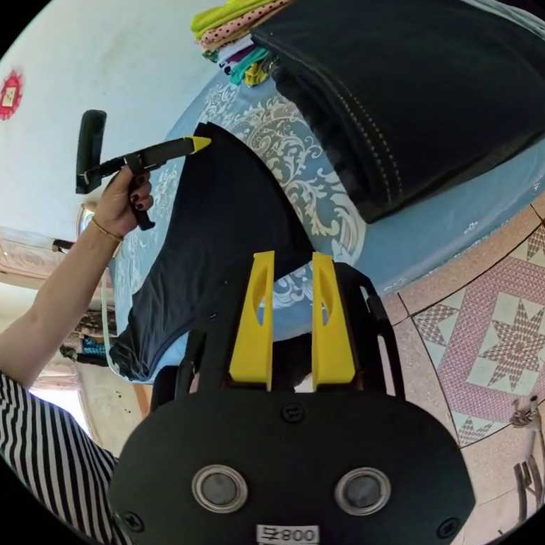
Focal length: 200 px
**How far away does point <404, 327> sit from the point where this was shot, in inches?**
27.1 in.

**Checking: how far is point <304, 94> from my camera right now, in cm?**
14.8 cm.

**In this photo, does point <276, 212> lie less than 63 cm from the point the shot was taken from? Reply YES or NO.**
YES.

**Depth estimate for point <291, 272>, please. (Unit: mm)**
267 mm.

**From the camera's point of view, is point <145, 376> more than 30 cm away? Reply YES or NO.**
YES.

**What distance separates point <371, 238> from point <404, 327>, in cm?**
70.2 cm.

